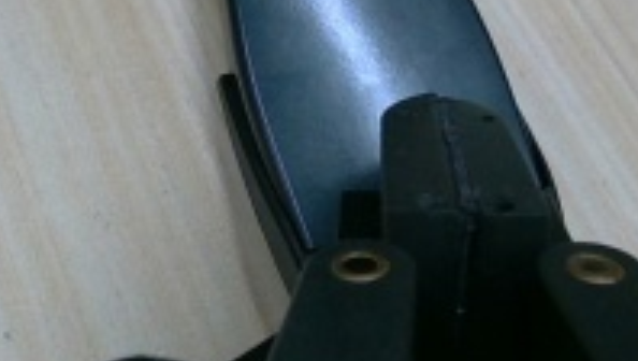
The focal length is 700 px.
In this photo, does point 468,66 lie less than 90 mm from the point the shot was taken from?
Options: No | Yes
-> No
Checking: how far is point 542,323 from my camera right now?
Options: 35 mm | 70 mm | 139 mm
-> 70 mm
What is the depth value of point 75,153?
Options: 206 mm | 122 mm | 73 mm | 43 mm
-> 122 mm
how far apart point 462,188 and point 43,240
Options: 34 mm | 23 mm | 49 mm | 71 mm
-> 71 mm
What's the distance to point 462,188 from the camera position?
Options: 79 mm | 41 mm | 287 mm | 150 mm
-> 79 mm
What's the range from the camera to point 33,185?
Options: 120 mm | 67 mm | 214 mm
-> 120 mm
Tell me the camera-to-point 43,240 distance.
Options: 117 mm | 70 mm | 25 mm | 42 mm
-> 117 mm
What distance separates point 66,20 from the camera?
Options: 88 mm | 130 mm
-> 130 mm
